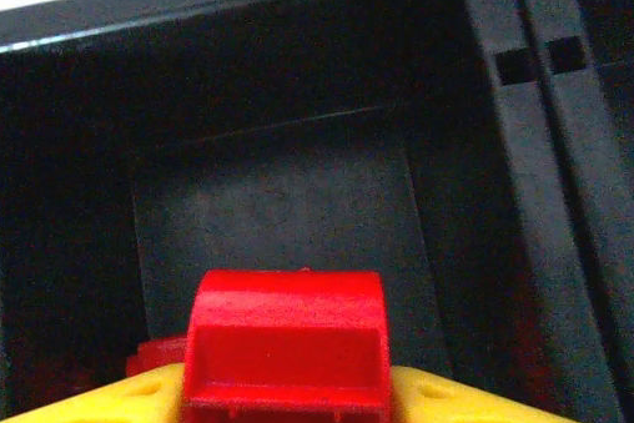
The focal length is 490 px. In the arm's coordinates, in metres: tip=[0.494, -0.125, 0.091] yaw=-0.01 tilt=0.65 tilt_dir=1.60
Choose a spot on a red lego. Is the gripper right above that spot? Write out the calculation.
Red lego: at (282, 376)
Going straight down, the gripper lands at: (290, 390)
Error right in the image ~ 0.000 m
Error up in the image ~ 0.005 m
Image right, in the arm's axes = (cos(yaw), sin(yaw)) = (cos(-0.01), sin(-0.01)) = (1.000, -0.010)
Image up, in the arm's axes = (-sin(yaw), cos(yaw)) = (0.010, 1.000)
Move = error right * image right + error up * image up = 0.000 * (1.000, -0.010) + 0.005 * (0.010, 1.000) = (0.000, 0.005) m
Target = tip + move = (0.494, -0.125) + (0.000, 0.005) = (0.494, -0.120) m
Distance to move = sqrt(0.000**2 + 0.005**2) = 0.005 m
Lined up (within 0.02 m)? 0.005 < 0.02, so yes
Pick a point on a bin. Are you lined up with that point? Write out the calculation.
Bin: at (45, 95)
Going straight down, the gripper lands at: (290, 390)
Error right in the image ~ -0.061 m
Error up in the image ~ 0.066 m
Image right, in the arm's axes = (cos(yaw), sin(yaw)) = (cos(-0.01), sin(-0.01)) = (1.000, -0.010)
Image up, in the arm's axes = (-sin(yaw), cos(yaw)) = (0.010, 1.000)
Move = error right * image right + error up * image up = -0.061 * (1.000, -0.010) + 0.066 * (0.010, 1.000) = (-0.060, 0.067) m
Target = tip + move = (0.494, -0.125) + (-0.060, 0.067) = (0.434, -0.058) m
Distance to move = sqrt((-0.060)**2 + 0.067**2) = 0.090 m
Lined up (within 0.02 m)? 0.090 >= 0.02, so no
